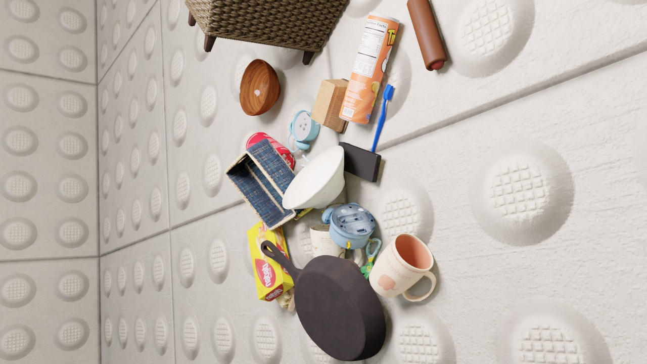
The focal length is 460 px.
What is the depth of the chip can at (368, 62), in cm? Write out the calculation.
Edges: (385, 16), (354, 123)
Actual span parallel to the image plane ≈ 22.2 cm
Apparent span = √((385 - 354)² + (123 - 16)²) = 111 px
Distance from the camera = focal length · actual span / apparent span = 460 · 22.2 / 111 = 92.0 cm
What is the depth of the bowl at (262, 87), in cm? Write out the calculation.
Edges: (258, 58), (258, 115)
Actual span parallel to the image plane ≈ 15.0 cm
Apparent span = 115 - 58 = 57 px
Distance from the camera = focal length · actual span / apparent span = 460 · 15.0 / 57 = 121.1 cm
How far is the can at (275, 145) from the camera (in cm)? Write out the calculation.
Edges: (247, 140), (295, 161)
Actual span parallel to the image plane ≈ 13.4 cm
Apparent span = √((295 - 247)² + (161 - 140)²) = 52 px
Distance from the camera = focal length · actual span / apparent span = 460 · 13.4 / 52 = 118.5 cm
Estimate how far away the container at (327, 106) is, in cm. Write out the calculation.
Edges: (339, 78), (339, 133)
Actual span parallel to the image plane ≈ 11.8 cm
Apparent span = 133 - 78 = 55 px
Distance from the camera = focal length · actual span / apparent span = 460 · 11.8 / 55 = 98.7 cm
